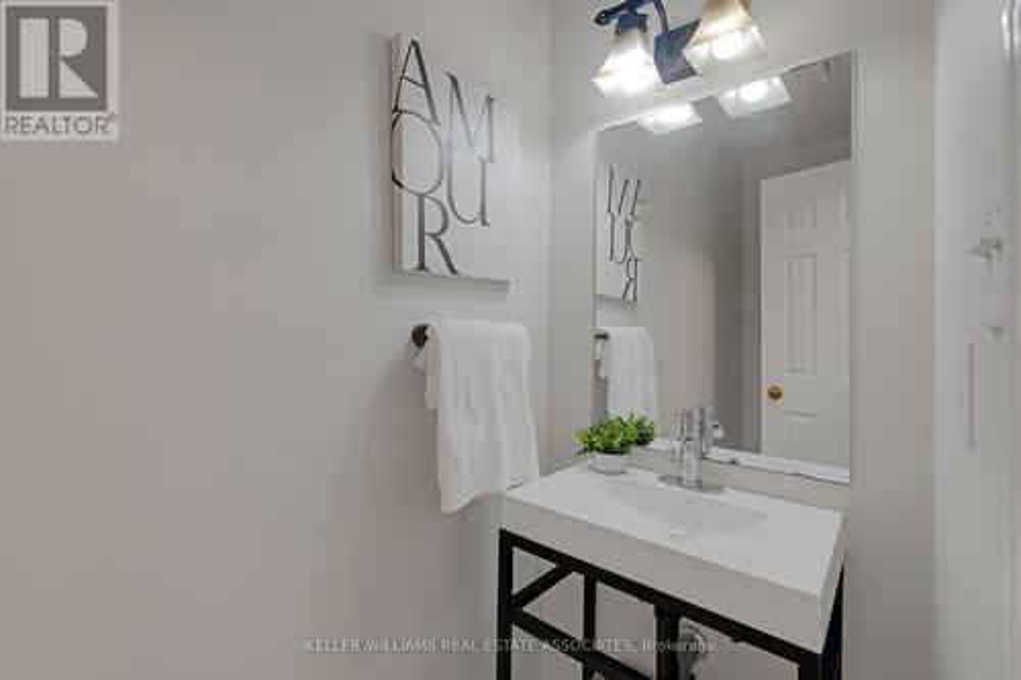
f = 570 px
real length of the large rectangular mirror?
[A] 48.1 cm [B] 32.5 cm [C] 22.0 cm [D] 71.1 cm
D

between the white hand towel at (480, 407) and the white rectangular vessel sink at (695, 546) which is further from camera
[A] the white hand towel [B] the white rectangular vessel sink
A

Determine the distance from the white hand towel at (480, 407) to the large rectangular mirror at (734, 266).
[A] 8.7 cm [B] 16.1 cm [C] 55.7 cm [D] 30.0 cm
C

Range to the large rectangular mirror?
[A] 110.5 cm [B] 57.4 cm [C] 212.6 cm
A

The large rectangular mirror width?
[A] 16.8 cm [B] 48.4 cm [C] 28.5 cm
B

